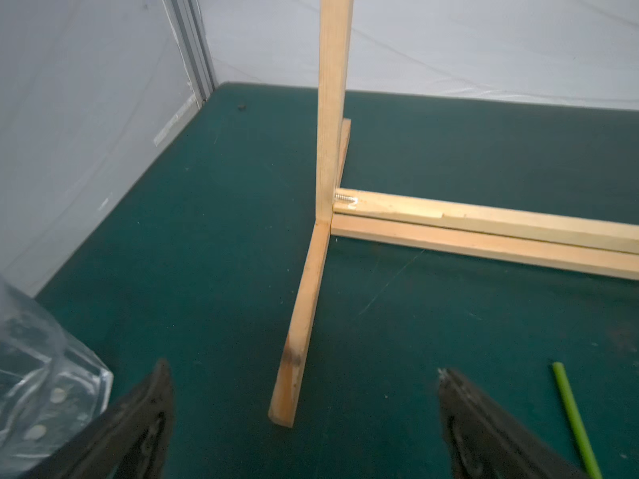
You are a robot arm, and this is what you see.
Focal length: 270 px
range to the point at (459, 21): 32.5 cm
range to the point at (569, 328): 18.3 cm
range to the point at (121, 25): 29.1 cm
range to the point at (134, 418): 7.5 cm
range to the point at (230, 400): 15.6 cm
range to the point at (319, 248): 19.2 cm
